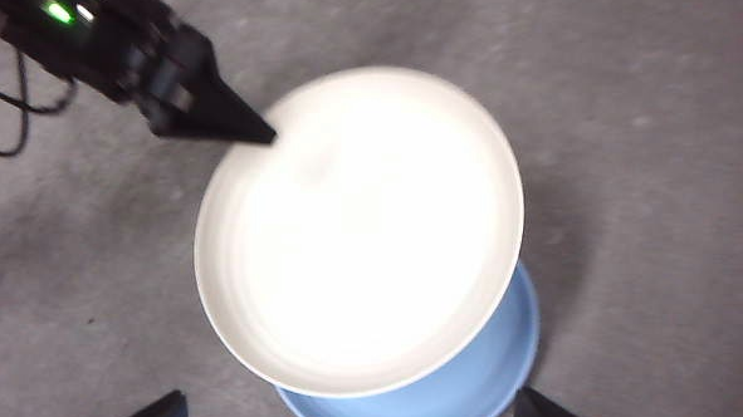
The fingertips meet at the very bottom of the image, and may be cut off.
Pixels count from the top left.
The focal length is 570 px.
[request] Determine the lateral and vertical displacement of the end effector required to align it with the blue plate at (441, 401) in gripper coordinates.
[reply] right: 6 cm, then down: 15 cm
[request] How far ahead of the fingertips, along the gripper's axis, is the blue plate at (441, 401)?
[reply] 23 cm
